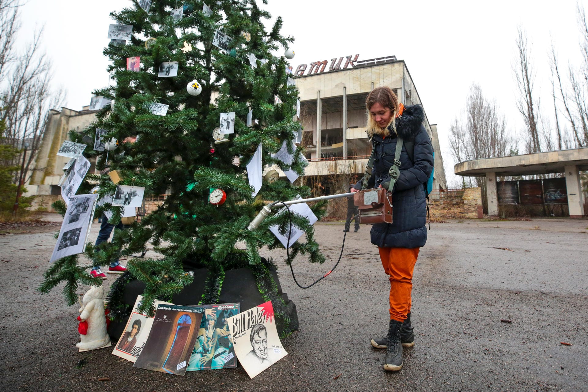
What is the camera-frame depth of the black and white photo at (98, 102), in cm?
241.2
